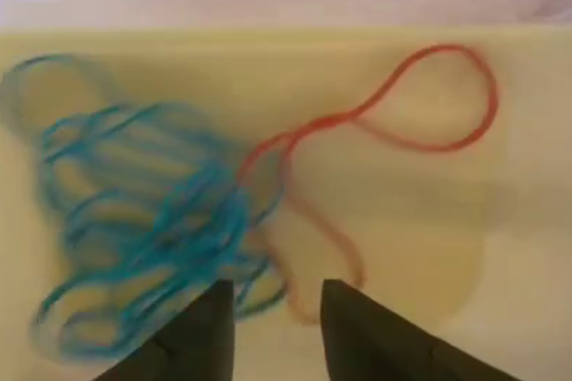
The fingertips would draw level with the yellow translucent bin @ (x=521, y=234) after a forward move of 69 mm.
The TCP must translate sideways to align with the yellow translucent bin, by 100 mm right.
